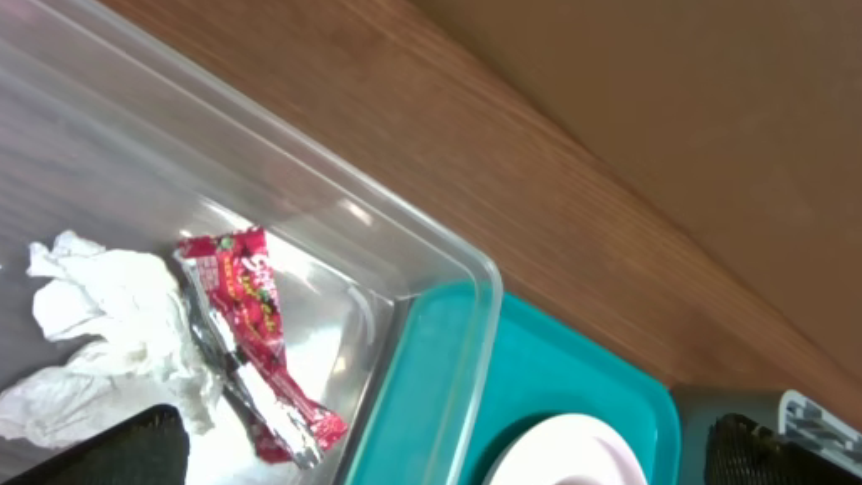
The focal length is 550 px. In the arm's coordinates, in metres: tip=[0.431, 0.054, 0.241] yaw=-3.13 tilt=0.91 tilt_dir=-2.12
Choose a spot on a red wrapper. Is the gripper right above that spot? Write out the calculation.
Red wrapper: pixel (230, 257)
Spot straight below the gripper: (190, 408)
Gap right in the image: about 0.008 m
Gap up in the image: about 0.078 m
Image right, in the arm's axes = (cos(yaw), sin(yaw)) = (cos(-3.13), sin(-3.13)) = (-1.000, -0.012)
Image up, in the arm's axes = (-sin(yaw), cos(yaw)) = (0.012, -1.000)
Move = gap right * image right + gap up * image up = 0.008 * (-1.000, -0.012) + 0.078 * (0.012, -1.000) = (-0.007, -0.078) m
New position = tip + move = (0.431, 0.054) + (-0.007, -0.078) = (0.424, -0.024) m
Distance to move = sqrt((-0.007)^2 + (-0.078)^2) = 0.078 m
Lined up (within 0.02 m)? 0.078 >= 0.02, so no
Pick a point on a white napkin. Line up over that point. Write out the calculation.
White napkin: pixel (109, 299)
Spot straight below the gripper: (190, 408)
Gap right in the image: about -0.044 m
Gap up in the image: about 0.052 m
Image right, in the arm's axes = (cos(yaw), sin(yaw)) = (cos(-3.13), sin(-3.13)) = (-1.000, -0.012)
Image up, in the arm's axes = (-sin(yaw), cos(yaw)) = (0.012, -1.000)
Move = gap right * image right + gap up * image up = -0.044 * (-1.000, -0.012) + 0.052 * (0.012, -1.000) = (0.045, -0.051) m
New position = tip + move = (0.431, 0.054) + (0.045, -0.051) = (0.476, 0.003) m
Distance to move = sqrt(0.045^2 + (-0.051)^2) = 0.068 m
Lined up before moving (within 0.02 m)? 0.068 >= 0.02, so no
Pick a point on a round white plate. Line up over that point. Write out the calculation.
Round white plate: pixel (572, 458)
Spot straight below the gripper: (190, 408)
Gap right in the image: about 0.283 m
Gap up in the image: about -0.039 m
Image right, in the arm's axes = (cos(yaw), sin(yaw)) = (cos(-3.13), sin(-3.13)) = (-1.000, -0.012)
Image up, in the arm's axes = (-sin(yaw), cos(yaw)) = (0.012, -1.000)
Move = gap right * image right + gap up * image up = 0.283 * (-1.000, -0.012) + (-0.039) * (0.012, -1.000) = (-0.283, 0.036) m
New position = tip + move = (0.431, 0.054) + (-0.283, 0.036) = (0.148, 0.090) m
Distance to move = sqrt((-0.283)^2 + 0.036^2) = 0.285 m
Lined up before moving (within 0.02 m)? 0.285 >= 0.02, so no
